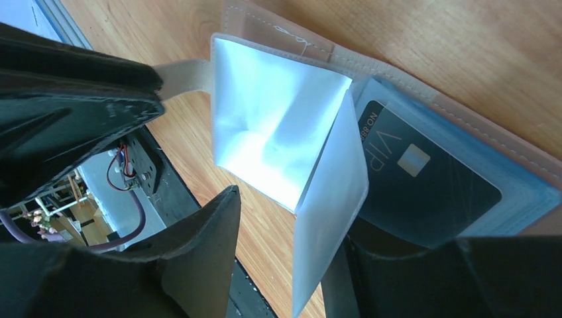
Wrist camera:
Q: Estimate how far from the lens pixel (430, 209) is. I need it in cm. A rough figure will do. Just the number.
A: 10
Q: Tell me the distance between the camera and pixel (168, 129). I need it in cm. A rough figure will do. Just the number.
A: 28
Q: Give me the depth of pixel (102, 73). I need it in cm. A rough figure will do. Just the number.
A: 12
Q: Which lies at a shorter distance from the camera: pixel (248, 95) or pixel (488, 203)?
A: pixel (488, 203)
Q: Is pixel (174, 230) more distant from the camera than 20 cm? True or false?
A: False
